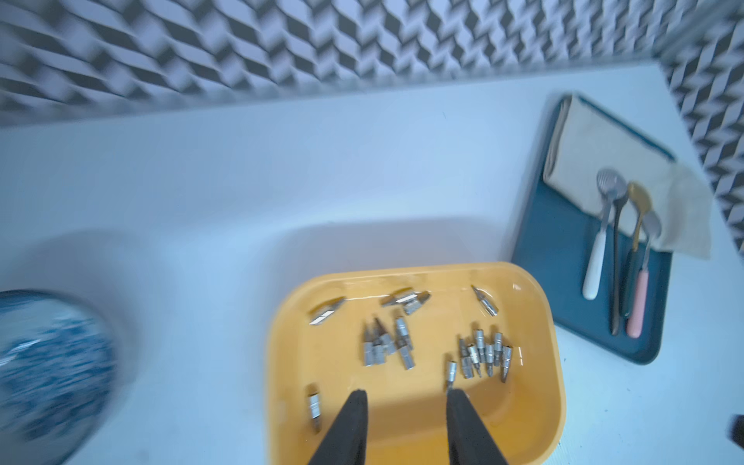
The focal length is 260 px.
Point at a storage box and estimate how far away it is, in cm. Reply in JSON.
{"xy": [278, 362], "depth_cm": 20.8}
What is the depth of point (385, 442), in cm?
25.3
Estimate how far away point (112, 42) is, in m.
0.24
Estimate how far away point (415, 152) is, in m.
0.33
